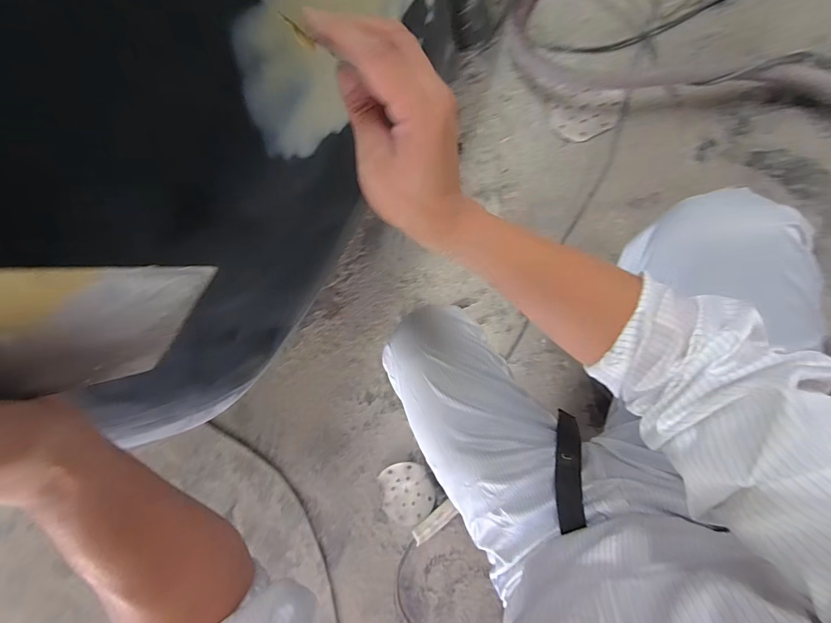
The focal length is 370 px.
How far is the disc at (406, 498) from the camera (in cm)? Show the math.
Edges: (406, 461), (406, 527)
Actual size: about 15.1 cm
Apparent size = 527 - 461 = 66 px
Depth = focal length * actual size / apparent size = 370 * 15.1 / 66 = 84.7 cm
